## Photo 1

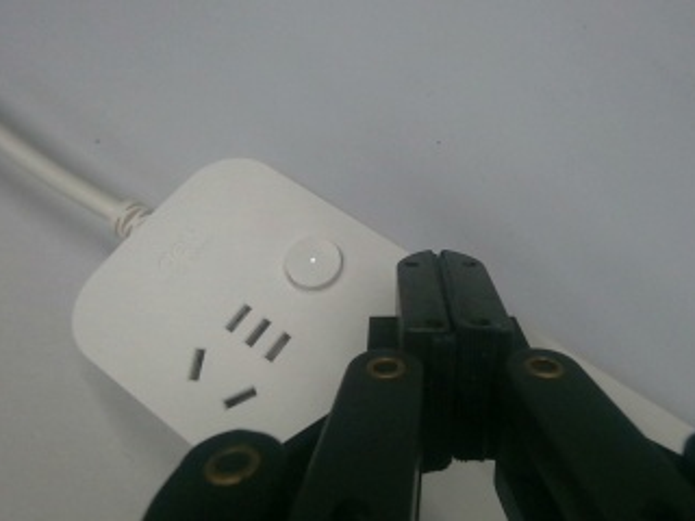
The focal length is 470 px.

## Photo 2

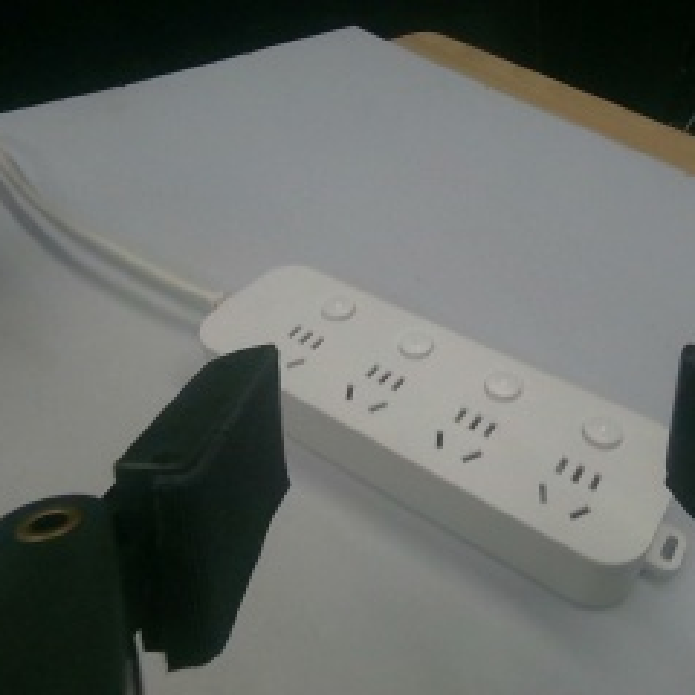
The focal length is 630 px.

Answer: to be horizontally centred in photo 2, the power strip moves left.
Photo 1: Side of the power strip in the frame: left.
